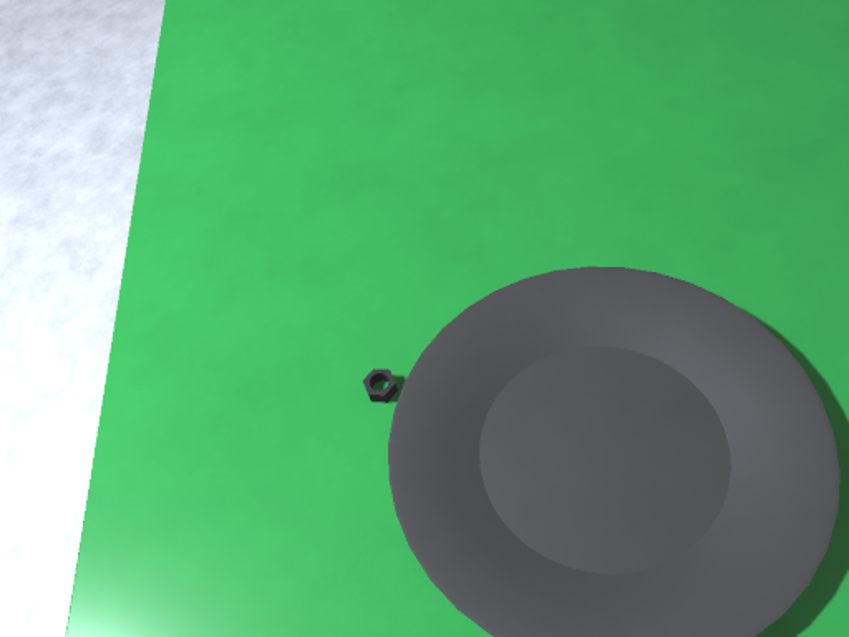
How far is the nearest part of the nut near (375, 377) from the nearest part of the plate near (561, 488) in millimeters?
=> 12 millimetres
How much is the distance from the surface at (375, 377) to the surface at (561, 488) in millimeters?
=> 140 millimetres
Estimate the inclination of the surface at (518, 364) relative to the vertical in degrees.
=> 74°
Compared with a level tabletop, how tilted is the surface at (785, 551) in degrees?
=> 15°
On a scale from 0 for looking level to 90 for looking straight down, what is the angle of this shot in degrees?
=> 55°
